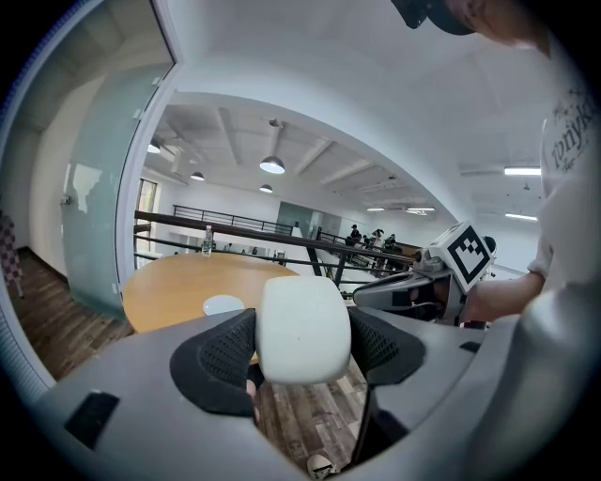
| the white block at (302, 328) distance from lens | 0.068 meters |
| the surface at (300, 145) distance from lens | 4.317 meters |
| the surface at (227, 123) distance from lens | 3.048 meters |
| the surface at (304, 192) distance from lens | 6.996 meters |
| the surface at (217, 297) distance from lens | 0.511 meters |
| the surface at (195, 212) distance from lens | 5.624 meters |
